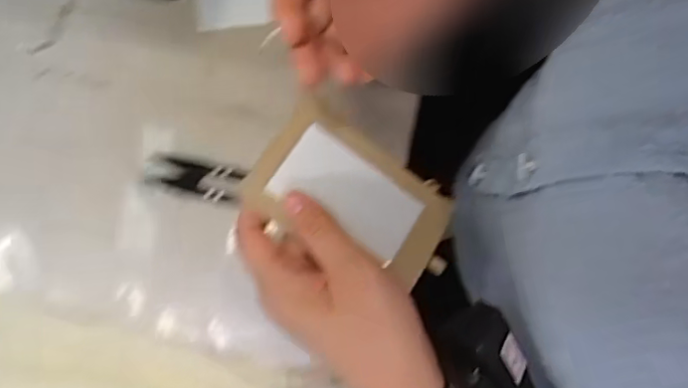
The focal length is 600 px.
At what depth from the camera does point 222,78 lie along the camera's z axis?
43.4 cm

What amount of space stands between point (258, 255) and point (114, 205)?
0.481 feet

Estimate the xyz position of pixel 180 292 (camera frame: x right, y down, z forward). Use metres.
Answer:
(-0.107, 0.065, 0.393)

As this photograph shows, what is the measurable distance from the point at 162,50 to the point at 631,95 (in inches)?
12.17

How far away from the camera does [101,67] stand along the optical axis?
16.59 inches

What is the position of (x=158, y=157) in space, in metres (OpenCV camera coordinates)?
(-0.127, -0.025, 0.409)

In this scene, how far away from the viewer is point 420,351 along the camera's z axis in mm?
281

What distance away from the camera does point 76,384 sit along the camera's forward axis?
37.2 centimetres

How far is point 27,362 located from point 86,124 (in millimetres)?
160

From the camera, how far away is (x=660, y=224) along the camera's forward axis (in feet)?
0.84

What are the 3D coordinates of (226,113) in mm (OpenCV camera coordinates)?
(-85, -57, 430)

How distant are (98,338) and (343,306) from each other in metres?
0.19

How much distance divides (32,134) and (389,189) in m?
0.25

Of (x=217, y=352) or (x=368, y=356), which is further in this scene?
(x=217, y=352)

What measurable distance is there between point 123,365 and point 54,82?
200 millimetres

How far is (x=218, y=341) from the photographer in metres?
0.39

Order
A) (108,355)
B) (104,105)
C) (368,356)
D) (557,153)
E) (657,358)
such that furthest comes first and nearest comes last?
1. (104,105)
2. (108,355)
3. (557,153)
4. (368,356)
5. (657,358)

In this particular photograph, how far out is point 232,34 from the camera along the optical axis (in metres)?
0.44

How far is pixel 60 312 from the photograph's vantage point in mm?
382

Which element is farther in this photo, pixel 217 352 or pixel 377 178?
pixel 217 352

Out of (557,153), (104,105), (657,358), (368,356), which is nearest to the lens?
(657,358)

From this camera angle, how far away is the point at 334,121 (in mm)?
341

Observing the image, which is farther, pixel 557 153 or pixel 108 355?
pixel 108 355
